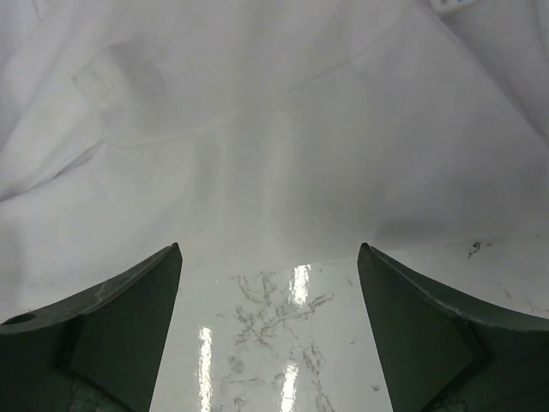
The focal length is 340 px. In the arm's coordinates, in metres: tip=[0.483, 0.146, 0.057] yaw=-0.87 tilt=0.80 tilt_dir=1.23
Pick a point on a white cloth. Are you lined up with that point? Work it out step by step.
White cloth: pixel (262, 135)
Going straight down, the gripper lands at: (304, 231)
Gap right in the picture ≈ -0.026 m
Gap up in the picture ≈ 0.052 m
Picture right, in the arm's axes = (cos(yaw), sin(yaw)) = (cos(-0.87), sin(-0.87)) = (0.645, -0.764)
Picture up, in the arm's axes = (-sin(yaw), cos(yaw)) = (0.764, 0.645)
Move = gap right × picture right + gap up × picture up = -0.026 × (0.645, -0.764) + 0.052 × (0.764, 0.645) = (0.023, 0.053) m
Target = tip + move = (0.483, 0.146) + (0.023, 0.053) = (0.506, 0.199) m
Length of the move = √(0.023² + 0.053²) = 0.058 m
Lined up (within 0.02 m)? 0.058 ≥ 0.02, so no
